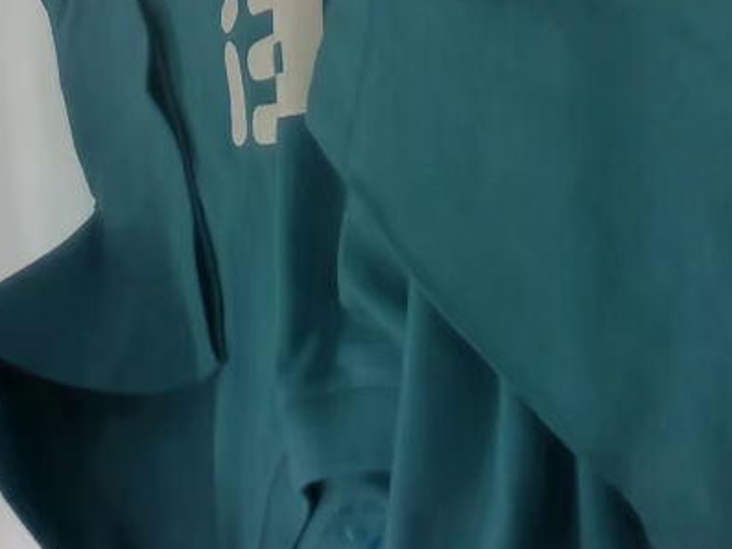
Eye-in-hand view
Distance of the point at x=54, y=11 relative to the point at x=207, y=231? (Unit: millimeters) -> Roughly 152 mm.
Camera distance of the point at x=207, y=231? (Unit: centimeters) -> Maybe 42.2 cm.
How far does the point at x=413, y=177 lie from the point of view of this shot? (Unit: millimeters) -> That's 271 mm.
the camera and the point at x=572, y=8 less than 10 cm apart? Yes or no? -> No
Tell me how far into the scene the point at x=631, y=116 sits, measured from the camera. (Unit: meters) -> About 0.219 m.
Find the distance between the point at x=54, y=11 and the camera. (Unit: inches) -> 19.9 in, roughly.
